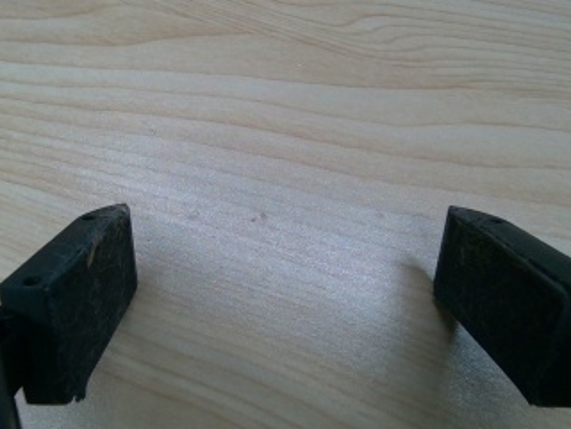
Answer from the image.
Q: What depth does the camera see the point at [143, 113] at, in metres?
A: That's 0.124 metres.
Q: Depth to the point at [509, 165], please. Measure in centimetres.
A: Roughly 12.6 centimetres from the viewpoint.
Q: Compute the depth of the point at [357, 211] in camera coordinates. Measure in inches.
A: Roughly 4.5 inches.
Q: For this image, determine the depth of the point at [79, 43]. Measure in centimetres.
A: Approximately 13.7 centimetres.
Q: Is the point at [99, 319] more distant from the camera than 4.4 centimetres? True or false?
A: True
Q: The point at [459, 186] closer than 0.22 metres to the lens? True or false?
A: True
